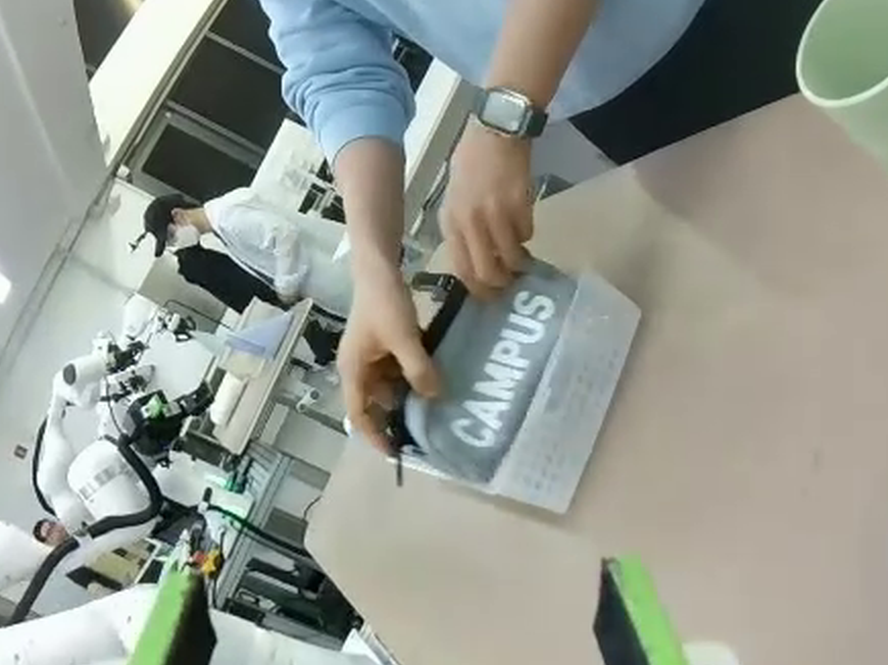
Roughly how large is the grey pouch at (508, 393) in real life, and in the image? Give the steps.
Real size: about 19.8 cm
Edges: (476, 486), (553, 267)
Apparent size = sqrt((553 - 476)^2 + (486 - 267)^2) = 232 px
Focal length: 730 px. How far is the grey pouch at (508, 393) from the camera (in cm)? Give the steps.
Distance from the camera = focal length * real size / apparent size = 730 * 19.8 / 232 = 62.3 cm
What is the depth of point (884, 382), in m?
0.34
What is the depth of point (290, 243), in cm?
266.1
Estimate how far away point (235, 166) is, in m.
5.84
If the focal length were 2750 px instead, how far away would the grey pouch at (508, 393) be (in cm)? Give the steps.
Distance from the camera = focal length * real size / apparent size = 2750 * 19.8 / 232 = 234.7 cm
